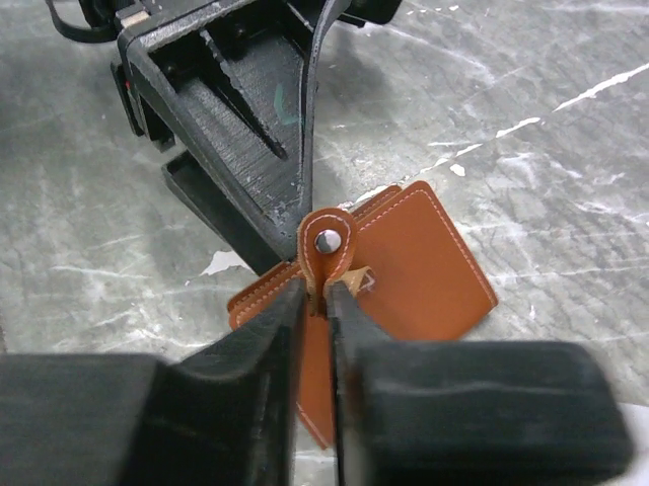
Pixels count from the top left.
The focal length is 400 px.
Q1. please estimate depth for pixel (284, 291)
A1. approximately 5.3 in

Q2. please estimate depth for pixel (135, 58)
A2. approximately 4.7 in

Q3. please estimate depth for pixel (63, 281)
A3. approximately 8.2 in

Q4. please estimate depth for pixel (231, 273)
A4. approximately 8.2 in

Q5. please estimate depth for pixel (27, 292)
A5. approximately 8.2 in

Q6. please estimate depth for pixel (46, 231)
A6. approximately 8.6 in

